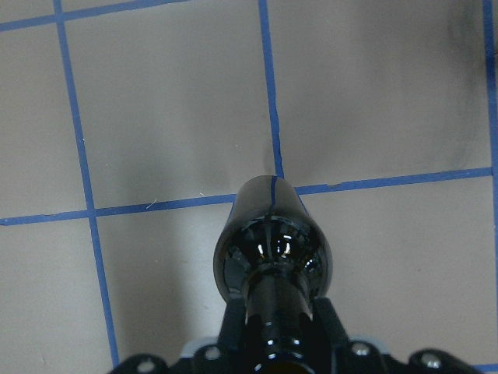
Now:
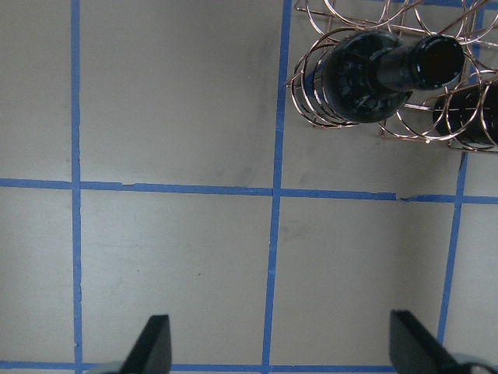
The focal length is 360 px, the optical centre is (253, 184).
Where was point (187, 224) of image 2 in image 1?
[401, 217]
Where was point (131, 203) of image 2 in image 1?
[341, 204]
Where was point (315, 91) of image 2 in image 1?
out of view
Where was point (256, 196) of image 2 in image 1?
[473, 178]
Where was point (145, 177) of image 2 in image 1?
[352, 174]
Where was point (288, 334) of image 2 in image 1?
out of view
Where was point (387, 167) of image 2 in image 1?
out of view
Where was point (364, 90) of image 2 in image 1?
out of view
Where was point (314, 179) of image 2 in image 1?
out of view
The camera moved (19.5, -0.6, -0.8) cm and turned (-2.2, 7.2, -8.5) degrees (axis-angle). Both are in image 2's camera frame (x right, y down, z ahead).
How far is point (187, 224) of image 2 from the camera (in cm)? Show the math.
In image 1: (401, 217)
Lens distortion: small
Without the rotation = (401, 217) rotated by (2.2, -7.2, 8.5) degrees = (345, 219)
Shift in x = 345 - 187 = 158 px
Pixels from centre = 345 - 253 = 92 px
Depth = (focal length * move right - pixels from centre * move ahead) / shift = (360 * 19.5 - 92 * (-0.8)) / 158 = (7020 - (-73.6)) / 158 = 7093.6 / 158 = 44.9 cm
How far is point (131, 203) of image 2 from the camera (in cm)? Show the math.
In image 1: (341, 204)
Lens distortion: small
Without the rotation = (341, 204) rotated by (2.2, -7.2, 8.5) degrees = (291, 199)
Shift in x = 291 - 131 = 160 px
Pixels from centre = 291 - 253 = 38 px
Depth = (focal length * move right - pixels from centre * move ahead) / shift = (360 * 19.5 - 38 * (-0.8)) / 160 = (7020 - (-30.4)) / 160 = 7050.4 / 160 = 44.1 cm
